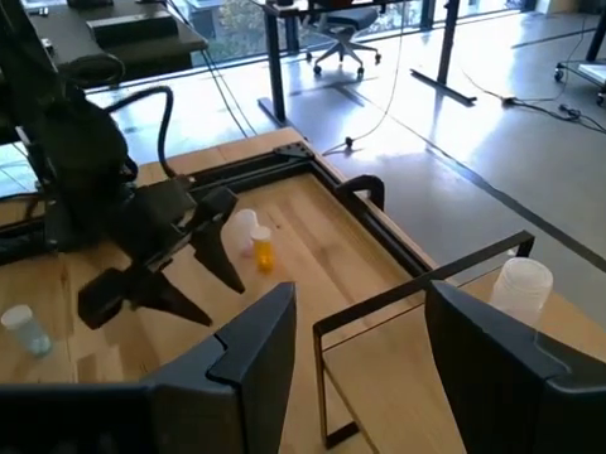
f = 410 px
- Need depth of point [326, 40] from the camera.
- It's about 3.63 metres away.
- Which one is closer up, point [182, 131] or point [580, 25]?
- Looks like point [182, 131].
- Depth check: which is nearer the camera, point [543, 27] or point [240, 327]?
- That's point [240, 327].
